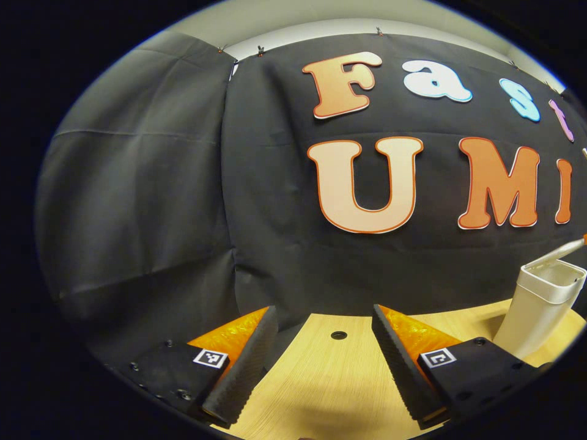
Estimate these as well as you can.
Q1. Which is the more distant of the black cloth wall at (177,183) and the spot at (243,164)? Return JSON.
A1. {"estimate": "spot at (243,164)"}

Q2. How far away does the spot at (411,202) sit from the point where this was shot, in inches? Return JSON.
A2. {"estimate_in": 18.3}

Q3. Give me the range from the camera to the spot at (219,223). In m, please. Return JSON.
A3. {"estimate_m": 0.533}

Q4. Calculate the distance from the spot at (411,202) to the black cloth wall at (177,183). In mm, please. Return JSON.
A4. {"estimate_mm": 628}

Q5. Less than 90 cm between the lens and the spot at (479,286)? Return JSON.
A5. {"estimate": true}

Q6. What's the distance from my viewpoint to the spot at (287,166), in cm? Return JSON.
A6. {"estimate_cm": 60.5}

